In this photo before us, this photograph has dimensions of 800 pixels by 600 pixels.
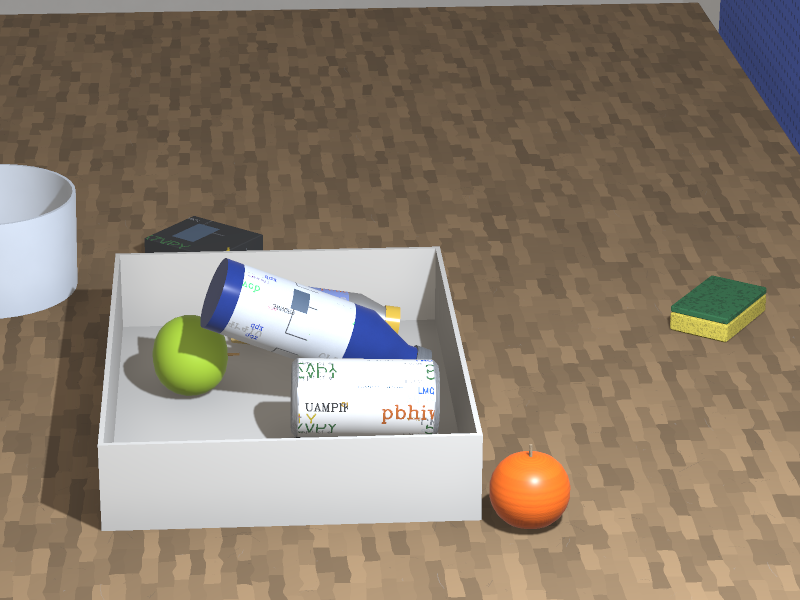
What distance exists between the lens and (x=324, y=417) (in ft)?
6.76

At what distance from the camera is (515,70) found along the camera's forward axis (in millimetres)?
3068

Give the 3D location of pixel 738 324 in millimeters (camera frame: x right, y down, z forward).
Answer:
(315, 23, 2325)

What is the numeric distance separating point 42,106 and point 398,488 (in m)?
1.11

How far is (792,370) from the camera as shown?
7.398 feet

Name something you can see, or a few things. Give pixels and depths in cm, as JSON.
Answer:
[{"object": "can", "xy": [364, 397], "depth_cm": 206.1}]

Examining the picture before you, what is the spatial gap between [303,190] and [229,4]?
2437mm

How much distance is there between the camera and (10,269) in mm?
2339

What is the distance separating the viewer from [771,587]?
1.89 metres

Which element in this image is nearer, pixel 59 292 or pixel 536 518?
pixel 536 518

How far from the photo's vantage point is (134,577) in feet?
6.24

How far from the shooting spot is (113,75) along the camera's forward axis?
9.981 feet

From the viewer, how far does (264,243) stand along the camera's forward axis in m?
2.54

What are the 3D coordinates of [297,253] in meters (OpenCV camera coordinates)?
(-0.095, -0.043, 2.315)

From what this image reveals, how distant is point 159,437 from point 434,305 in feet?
1.14

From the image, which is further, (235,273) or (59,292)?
(59,292)

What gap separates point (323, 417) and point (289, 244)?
49.7 cm

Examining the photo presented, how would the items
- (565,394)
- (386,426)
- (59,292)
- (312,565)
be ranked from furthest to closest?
(59,292)
(565,394)
(386,426)
(312,565)
